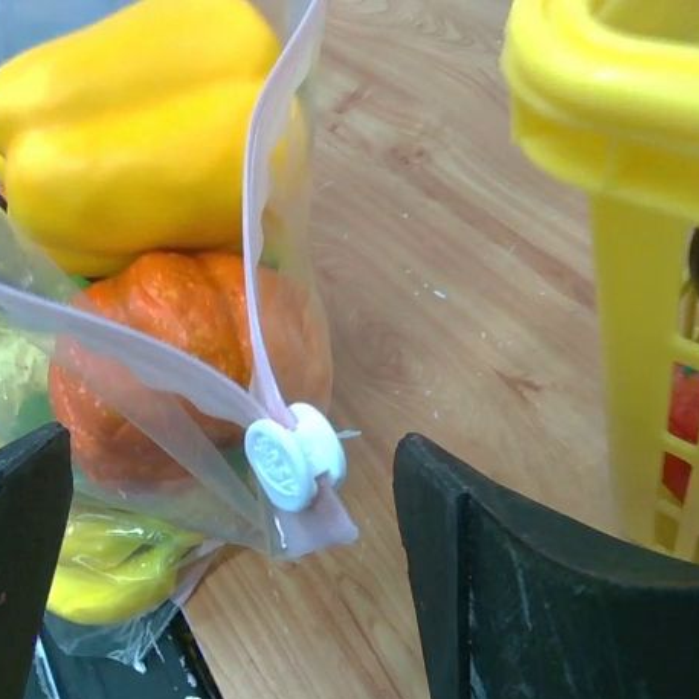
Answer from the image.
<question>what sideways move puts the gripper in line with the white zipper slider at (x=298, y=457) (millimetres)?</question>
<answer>13 millimetres to the right</answer>
